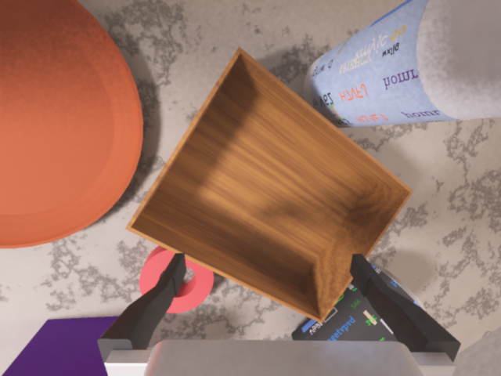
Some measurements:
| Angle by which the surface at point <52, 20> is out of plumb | 68° |
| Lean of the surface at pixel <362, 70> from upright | 0° |
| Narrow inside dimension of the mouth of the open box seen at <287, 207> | 13.4 cm |
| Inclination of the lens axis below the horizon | 73° |
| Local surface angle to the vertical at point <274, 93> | 0° |
